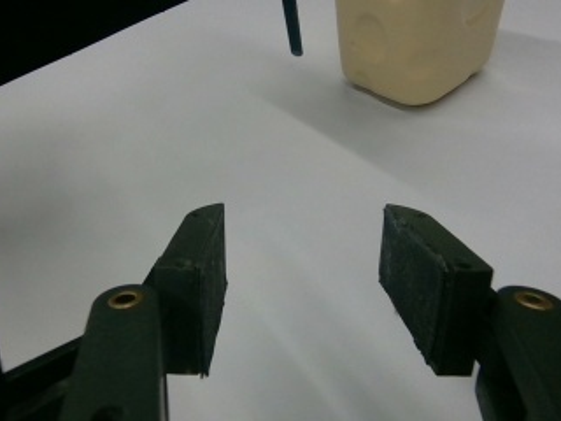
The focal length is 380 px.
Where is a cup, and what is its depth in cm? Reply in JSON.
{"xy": [416, 44], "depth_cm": 21.2}
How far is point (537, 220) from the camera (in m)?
0.177
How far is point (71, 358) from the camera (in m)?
0.066
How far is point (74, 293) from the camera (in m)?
0.207
